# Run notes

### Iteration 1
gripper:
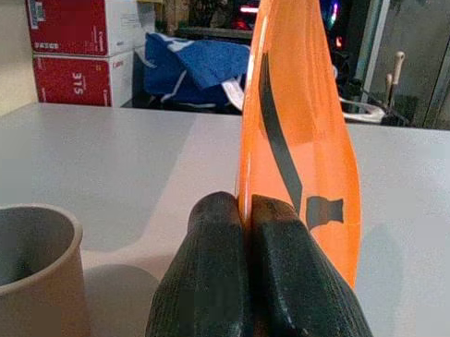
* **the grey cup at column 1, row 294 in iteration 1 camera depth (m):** 0.169

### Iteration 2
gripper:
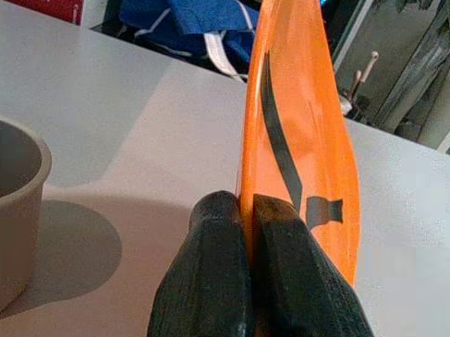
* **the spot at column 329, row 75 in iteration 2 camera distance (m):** 0.206
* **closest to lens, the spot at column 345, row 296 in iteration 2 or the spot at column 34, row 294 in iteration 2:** spot at column 345, row 296 in iteration 2
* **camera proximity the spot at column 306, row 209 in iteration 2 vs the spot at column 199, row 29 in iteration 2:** spot at column 306, row 209 in iteration 2
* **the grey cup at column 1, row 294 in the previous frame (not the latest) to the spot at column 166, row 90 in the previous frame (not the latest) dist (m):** 0.696
